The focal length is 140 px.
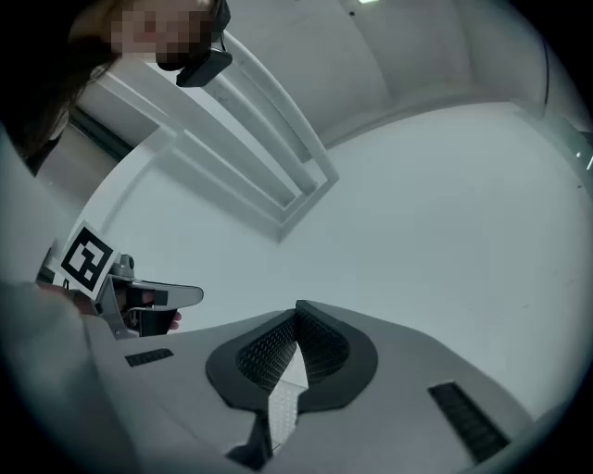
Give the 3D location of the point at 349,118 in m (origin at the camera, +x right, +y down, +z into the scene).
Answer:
(0.753, -1.724, 1.596)

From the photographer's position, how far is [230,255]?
0.73m

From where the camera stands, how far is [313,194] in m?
1.10

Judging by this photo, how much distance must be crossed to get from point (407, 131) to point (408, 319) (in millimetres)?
1310

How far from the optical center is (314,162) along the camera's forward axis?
1.34 meters

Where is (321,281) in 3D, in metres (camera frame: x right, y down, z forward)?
(0.126, 0.243, 0.732)

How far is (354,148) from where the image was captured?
1.07m

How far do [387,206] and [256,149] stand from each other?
1.01 meters

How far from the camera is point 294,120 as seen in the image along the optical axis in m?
0.69

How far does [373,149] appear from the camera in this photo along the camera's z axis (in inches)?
36.49

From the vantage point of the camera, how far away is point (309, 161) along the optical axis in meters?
1.40

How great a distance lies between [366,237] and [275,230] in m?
0.68

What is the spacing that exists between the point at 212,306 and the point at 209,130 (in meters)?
1.08

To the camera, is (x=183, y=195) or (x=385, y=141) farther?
(x=385, y=141)

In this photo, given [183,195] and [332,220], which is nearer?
[183,195]

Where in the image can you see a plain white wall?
[445,214]

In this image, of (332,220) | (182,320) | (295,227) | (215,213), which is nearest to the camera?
(182,320)

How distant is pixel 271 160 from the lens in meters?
1.05
